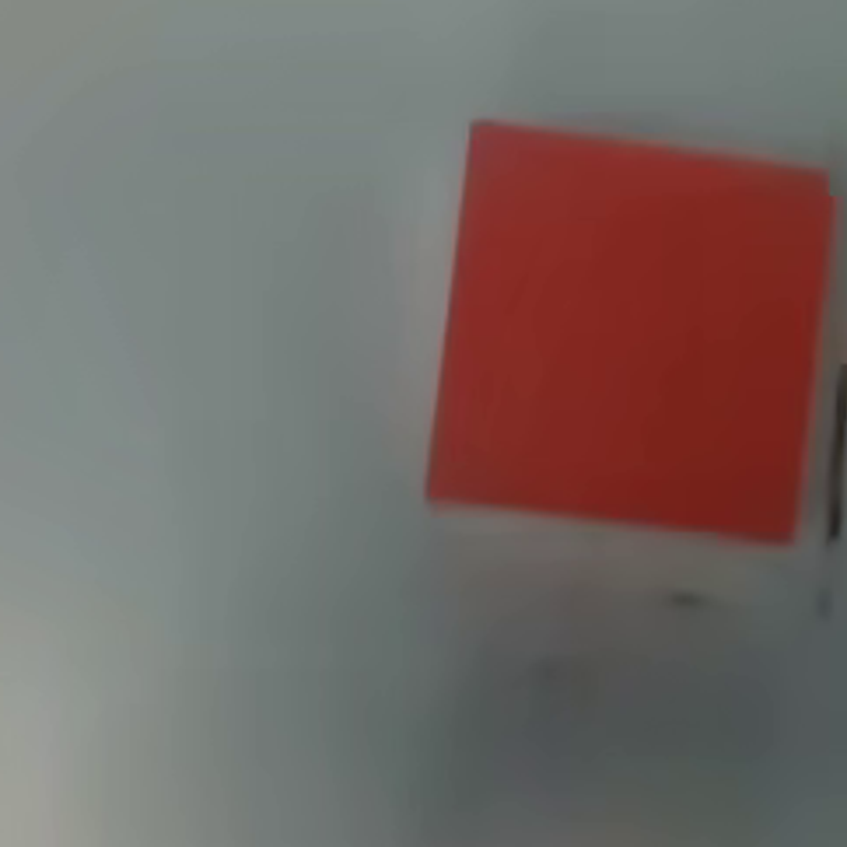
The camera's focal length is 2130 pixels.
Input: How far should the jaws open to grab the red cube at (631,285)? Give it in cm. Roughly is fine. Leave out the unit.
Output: 4
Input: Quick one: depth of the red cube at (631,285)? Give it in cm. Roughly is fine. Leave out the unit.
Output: 23
